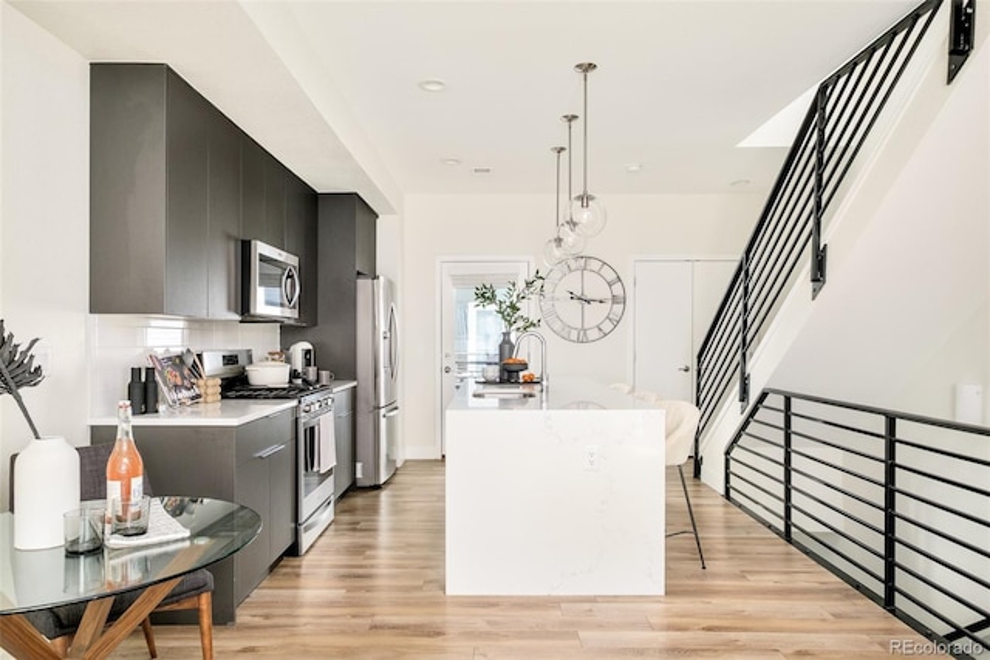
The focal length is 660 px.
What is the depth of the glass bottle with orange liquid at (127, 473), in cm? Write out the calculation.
Endpoints: (124, 400), (124, 526)
Physical size: about 31.8 cm
Apparent size = 526 - 400 = 126 px
Distance = focal length * physical size / apparent size = 660 * 31.8 / 126 = 166.6 cm
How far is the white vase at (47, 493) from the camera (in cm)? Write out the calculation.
Endpoints: (46, 437), (46, 549)
Physical size: about 27.1 cm
Apparent size = 549 - 437 = 112 px
Distance = focal length * physical size / apparent size = 660 * 27.1 / 112 = 159.7 cm
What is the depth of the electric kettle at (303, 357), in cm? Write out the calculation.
Endpoints: (302, 340), (302, 378)
Physical size: about 27.7 cm
Apparent size = 378 - 340 = 38 px
Distance = focal length * physical size / apparent size = 660 * 27.7 / 38 = 481.1 cm
